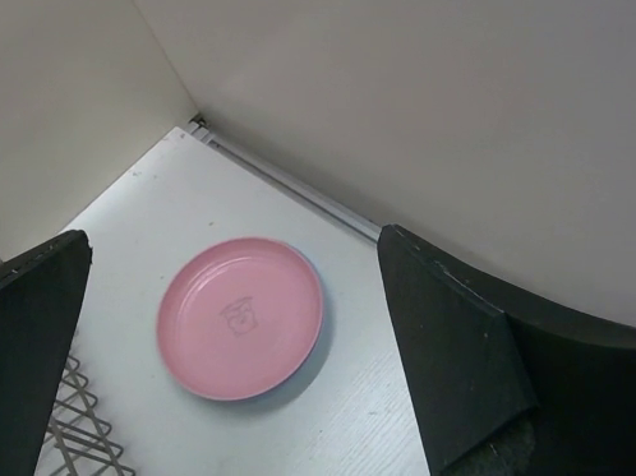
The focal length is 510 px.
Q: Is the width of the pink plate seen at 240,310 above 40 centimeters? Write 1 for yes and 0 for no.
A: 0
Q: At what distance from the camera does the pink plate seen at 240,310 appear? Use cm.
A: Roughly 60.2 centimeters from the viewpoint.
